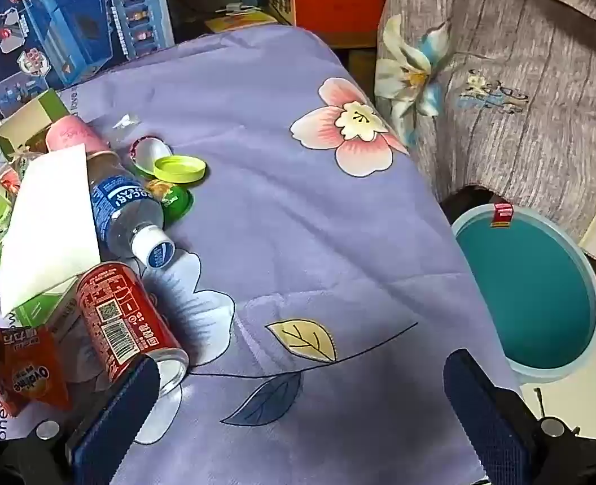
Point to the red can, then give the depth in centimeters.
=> (126,319), 20 cm
